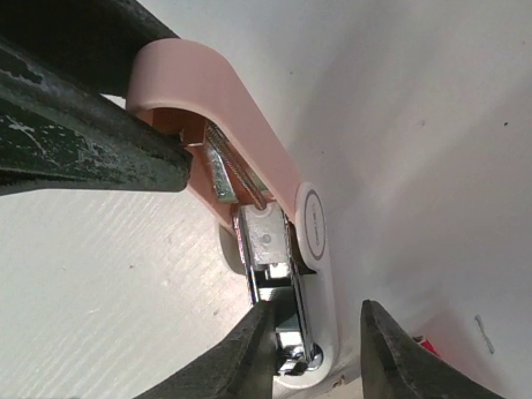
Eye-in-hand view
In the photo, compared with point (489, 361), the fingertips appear higher.
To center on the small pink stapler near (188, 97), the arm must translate left.
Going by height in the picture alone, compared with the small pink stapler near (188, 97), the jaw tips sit lower.
